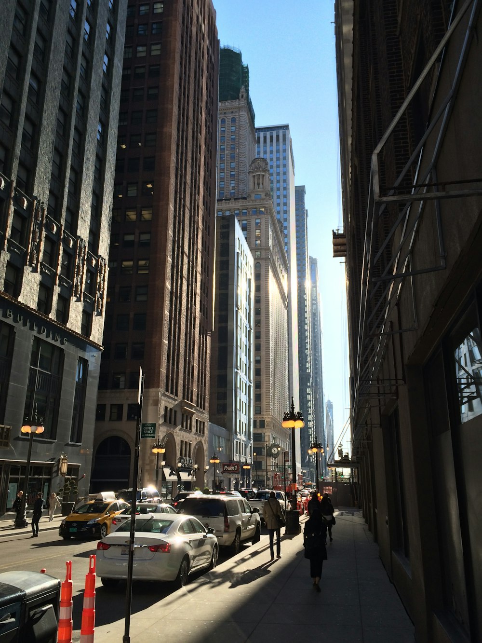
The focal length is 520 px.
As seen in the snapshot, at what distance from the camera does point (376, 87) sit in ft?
47.3

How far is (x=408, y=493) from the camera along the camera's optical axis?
26.3ft

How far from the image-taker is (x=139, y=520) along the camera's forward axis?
39.9ft

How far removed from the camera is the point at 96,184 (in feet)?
154

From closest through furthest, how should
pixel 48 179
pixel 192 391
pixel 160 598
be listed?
pixel 160 598
pixel 48 179
pixel 192 391

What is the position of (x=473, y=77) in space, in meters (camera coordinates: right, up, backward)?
(1.66, 1.74, -3.71)

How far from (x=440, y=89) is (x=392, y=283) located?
372 cm

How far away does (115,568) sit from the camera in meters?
10.8

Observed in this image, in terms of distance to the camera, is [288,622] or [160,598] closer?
[288,622]

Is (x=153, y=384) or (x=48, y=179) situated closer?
(x=48, y=179)

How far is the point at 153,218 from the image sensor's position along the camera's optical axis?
208ft

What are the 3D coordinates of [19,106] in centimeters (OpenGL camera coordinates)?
(-1465, 1419, -3434)

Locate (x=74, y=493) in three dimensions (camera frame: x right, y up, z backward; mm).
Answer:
(-12414, -12864, -38906)

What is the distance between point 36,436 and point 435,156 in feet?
116

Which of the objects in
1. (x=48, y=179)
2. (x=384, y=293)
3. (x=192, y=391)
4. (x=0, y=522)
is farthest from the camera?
(x=192, y=391)

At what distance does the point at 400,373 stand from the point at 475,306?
3.44 meters

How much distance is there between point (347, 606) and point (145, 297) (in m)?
54.3

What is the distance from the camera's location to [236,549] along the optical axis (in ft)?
56.8

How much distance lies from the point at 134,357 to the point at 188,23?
167 ft

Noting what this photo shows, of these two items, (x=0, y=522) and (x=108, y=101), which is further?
(x=108, y=101)

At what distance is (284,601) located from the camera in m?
9.59

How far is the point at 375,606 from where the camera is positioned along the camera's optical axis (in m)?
9.29

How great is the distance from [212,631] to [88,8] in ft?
171
